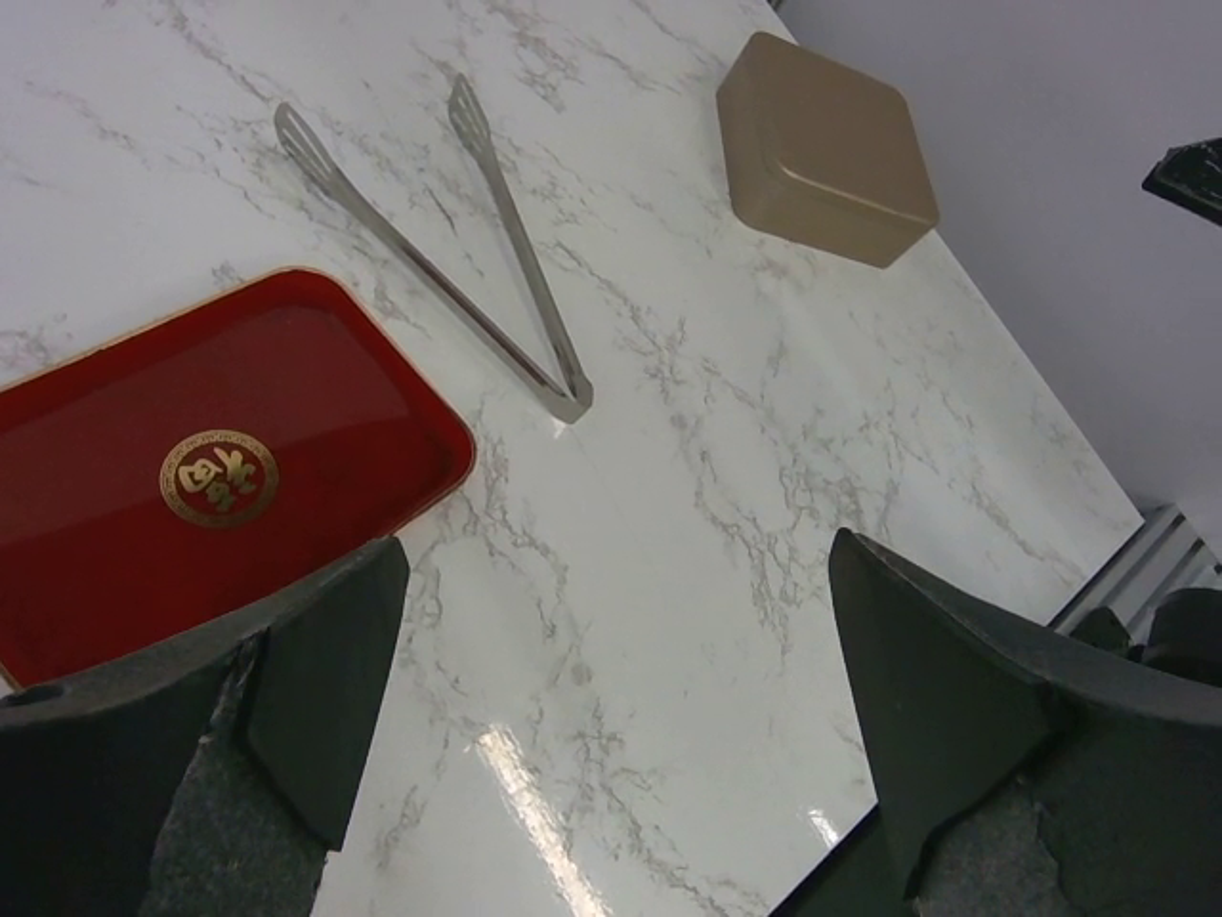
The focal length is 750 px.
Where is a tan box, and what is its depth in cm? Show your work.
Location: (825, 167)
Edge pixels: (719, 112), (937, 206)
Apparent size = √((937 - 719)² + (206 - 112)²) = 237 px
True size ≈ 21.7 cm
Depth = focal length × true size / apparent size = 750 × 21.7 / 237 = 68.7 cm
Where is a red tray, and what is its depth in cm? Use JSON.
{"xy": [235, 444], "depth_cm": 40.1}
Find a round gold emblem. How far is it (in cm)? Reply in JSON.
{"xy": [218, 476], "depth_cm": 39.0}
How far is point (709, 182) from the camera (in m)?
0.66
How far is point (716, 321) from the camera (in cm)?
59.4
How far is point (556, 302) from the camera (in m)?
0.54
